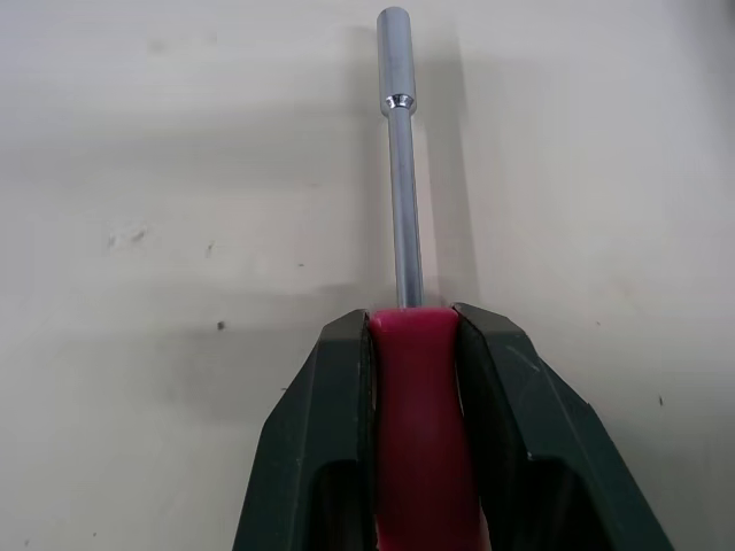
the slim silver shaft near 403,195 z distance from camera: 10.5 centimeters
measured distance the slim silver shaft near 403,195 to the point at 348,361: 4.6 centimeters
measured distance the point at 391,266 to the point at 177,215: 5.6 centimeters
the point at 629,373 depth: 9.7 centimeters
